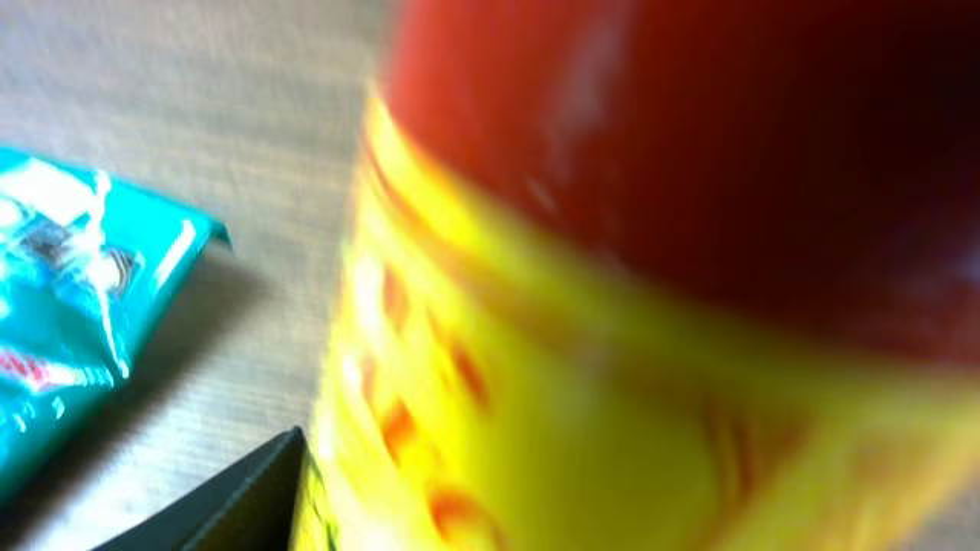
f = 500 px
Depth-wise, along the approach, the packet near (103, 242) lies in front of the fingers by 0.061 metres.
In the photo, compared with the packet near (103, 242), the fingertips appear lower.
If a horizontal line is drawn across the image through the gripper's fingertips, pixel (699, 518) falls below it.
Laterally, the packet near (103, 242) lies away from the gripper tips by 0.112 metres left.
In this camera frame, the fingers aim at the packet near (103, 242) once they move up.
